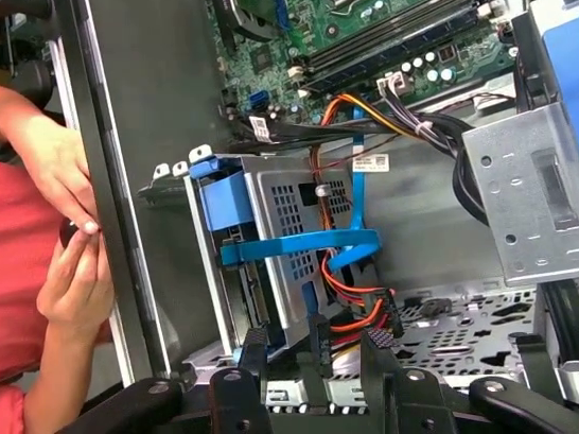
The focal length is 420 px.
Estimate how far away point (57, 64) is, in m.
0.594
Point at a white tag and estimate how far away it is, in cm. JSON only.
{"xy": [372, 162], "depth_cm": 29.2}
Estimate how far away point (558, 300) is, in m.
0.163
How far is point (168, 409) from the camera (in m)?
0.102
